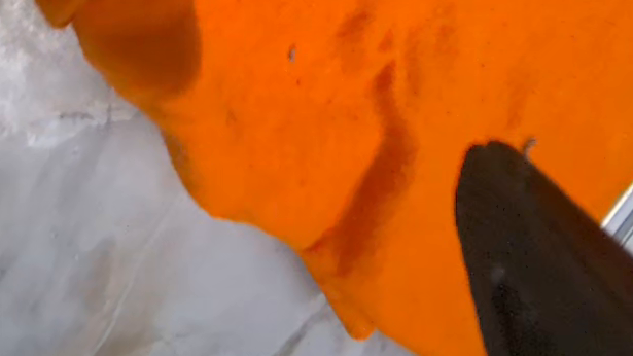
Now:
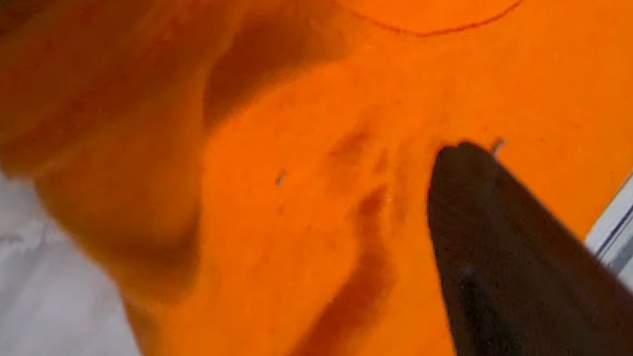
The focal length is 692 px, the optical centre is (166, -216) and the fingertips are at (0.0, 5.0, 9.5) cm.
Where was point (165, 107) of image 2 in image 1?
out of view
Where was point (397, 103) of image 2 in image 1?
out of view
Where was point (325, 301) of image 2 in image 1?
[359, 174]
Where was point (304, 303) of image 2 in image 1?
[333, 165]
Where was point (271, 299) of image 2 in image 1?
[298, 155]
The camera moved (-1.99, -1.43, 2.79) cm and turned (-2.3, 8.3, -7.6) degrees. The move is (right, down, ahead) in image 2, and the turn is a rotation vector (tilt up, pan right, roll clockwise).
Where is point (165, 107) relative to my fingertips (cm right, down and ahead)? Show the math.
Match in image 1: out of view, so can't triangulate
Depth ≈ 7.6 cm
Right of the camera ≈ 0.0 cm
Down from the camera ≈ 3.3 cm
From the fingertips = (right, down, depth) - fingertips = (0.0, 3.3, 7.6) - (0.0, 5.0, 9.5) = (0.0, -1.7, -1.9) cm
Between the fingers? no
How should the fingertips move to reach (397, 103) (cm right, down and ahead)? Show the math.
Match in image 1: out of view, so can't triangulate
Depth ≈ 12.9 cm
Right of the camera ≈ 4.3 cm
Down from the camera ≈ 5.6 cm
From the fingertips = (right, down, depth) - fingertips = (4.3, 5.6, 12.9) - (0.0, 5.0, 9.5) = (4.3, 0.6, 3.4) cm
Between the fingers? no
